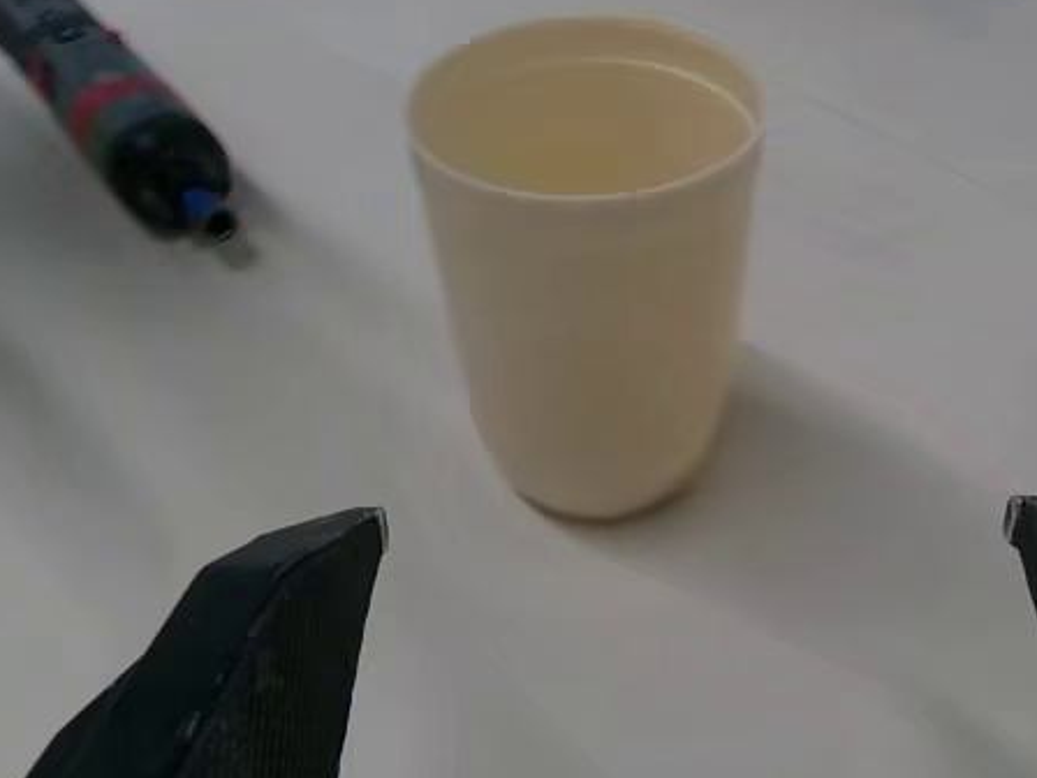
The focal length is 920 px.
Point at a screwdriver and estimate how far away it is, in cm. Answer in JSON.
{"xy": [98, 91], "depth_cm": 26.7}
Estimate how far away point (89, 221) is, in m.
0.277
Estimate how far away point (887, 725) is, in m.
0.161
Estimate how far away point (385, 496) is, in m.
0.204
